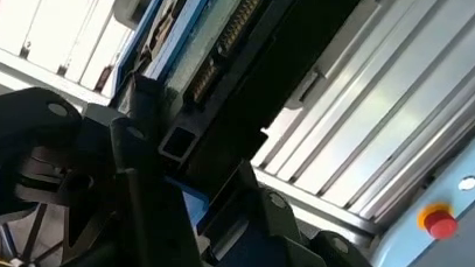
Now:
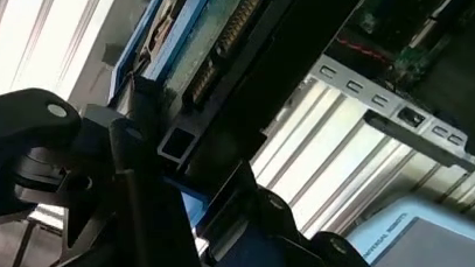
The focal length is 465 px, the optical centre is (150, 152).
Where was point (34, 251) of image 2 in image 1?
[49, 224]
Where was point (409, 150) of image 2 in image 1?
out of view
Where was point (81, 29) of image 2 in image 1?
out of view
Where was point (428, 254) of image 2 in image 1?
out of view
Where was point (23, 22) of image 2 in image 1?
out of view
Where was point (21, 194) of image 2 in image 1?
on the gripper
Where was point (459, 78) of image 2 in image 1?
out of view
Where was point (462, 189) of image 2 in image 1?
out of view
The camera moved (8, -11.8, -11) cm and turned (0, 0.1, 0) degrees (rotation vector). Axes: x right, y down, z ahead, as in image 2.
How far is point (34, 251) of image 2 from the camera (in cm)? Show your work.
Same point in image 1: (49, 224)
Lens distortion: small
With the camera's turn undone = (49, 224) rotated by (0, -0.1, 0) degrees = (48, 224)
Parallax in y = 224 - 251 = -27 px
Pixels from centre = 224 - 152 = 72 px
Depth = (focal length * move down - pixels from centre * move ahead) / parallax = (465 * (-11.8) - 72 * (-11)) / (-27) = (-5487 - (-792)) / (-27) = -4695 / (-27) = 173.9 cm
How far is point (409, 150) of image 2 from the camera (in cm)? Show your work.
Same point in image 1: out of view, so can't triangulate
Estimated depth ≈ 53.6 cm
